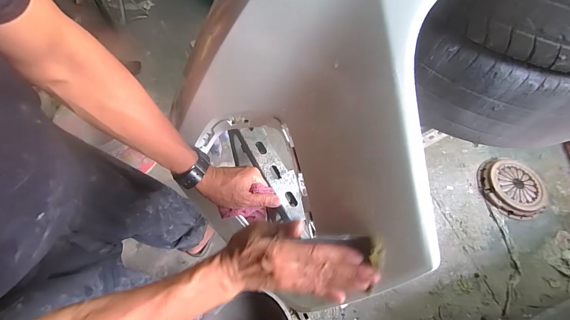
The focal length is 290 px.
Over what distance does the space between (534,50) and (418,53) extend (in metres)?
0.146

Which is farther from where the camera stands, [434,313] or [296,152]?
[434,313]

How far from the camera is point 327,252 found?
0.314m

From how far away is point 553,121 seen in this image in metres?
0.448

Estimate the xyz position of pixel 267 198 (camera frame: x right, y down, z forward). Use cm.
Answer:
(-2.9, 6.2, 47.2)

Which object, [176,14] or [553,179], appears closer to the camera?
[553,179]

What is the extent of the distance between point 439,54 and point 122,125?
459 mm

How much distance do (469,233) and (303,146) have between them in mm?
1195

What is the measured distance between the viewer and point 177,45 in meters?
1.892

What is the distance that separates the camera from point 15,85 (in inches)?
12.02

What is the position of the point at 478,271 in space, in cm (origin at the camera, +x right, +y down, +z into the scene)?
(76.4, 44.1, 115.3)

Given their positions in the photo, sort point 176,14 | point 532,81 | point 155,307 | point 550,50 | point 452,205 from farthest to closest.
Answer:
point 176,14 > point 452,205 > point 532,81 > point 550,50 > point 155,307

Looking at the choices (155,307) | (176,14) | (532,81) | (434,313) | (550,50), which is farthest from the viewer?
(176,14)

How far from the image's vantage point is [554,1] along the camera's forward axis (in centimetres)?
30.9

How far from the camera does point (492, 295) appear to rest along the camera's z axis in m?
1.107

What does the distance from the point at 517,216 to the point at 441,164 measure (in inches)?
14.18

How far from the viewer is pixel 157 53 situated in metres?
1.790

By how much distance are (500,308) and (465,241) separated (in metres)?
0.254

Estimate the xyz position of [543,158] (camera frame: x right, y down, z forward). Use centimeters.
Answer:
(126.6, -0.9, 143.0)

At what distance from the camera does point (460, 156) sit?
143.0 centimetres

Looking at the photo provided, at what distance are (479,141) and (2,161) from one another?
656mm

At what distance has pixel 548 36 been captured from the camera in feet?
1.118

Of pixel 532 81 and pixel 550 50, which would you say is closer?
pixel 550 50
